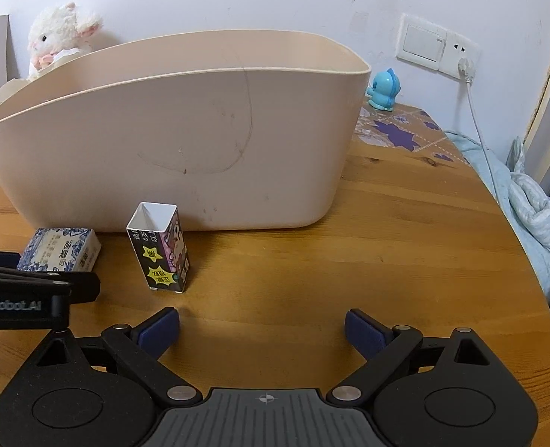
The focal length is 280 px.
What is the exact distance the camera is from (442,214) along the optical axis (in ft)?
0.759

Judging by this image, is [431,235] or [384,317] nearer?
[384,317]

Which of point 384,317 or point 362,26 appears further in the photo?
point 362,26

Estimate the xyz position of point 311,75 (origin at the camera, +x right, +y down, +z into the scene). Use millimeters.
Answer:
(16, -65, 110)

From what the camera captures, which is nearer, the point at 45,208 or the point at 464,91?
the point at 45,208

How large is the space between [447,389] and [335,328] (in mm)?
105

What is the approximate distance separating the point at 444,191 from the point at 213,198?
239 mm

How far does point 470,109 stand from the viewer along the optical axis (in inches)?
17.14

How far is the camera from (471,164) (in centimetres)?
41.9

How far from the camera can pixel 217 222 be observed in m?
0.181

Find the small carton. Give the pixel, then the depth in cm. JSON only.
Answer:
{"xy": [161, 254], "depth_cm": 13.8}

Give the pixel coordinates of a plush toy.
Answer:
[61, 33]

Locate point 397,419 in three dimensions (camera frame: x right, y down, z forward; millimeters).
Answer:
(26, 40, 43)

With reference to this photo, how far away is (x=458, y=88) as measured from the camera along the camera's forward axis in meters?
0.411

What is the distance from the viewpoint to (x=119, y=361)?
64 millimetres

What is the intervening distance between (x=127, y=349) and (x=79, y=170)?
11.5 cm

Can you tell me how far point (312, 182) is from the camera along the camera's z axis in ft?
0.529

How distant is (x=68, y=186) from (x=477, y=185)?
16.07 inches

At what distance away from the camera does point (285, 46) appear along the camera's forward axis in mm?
256
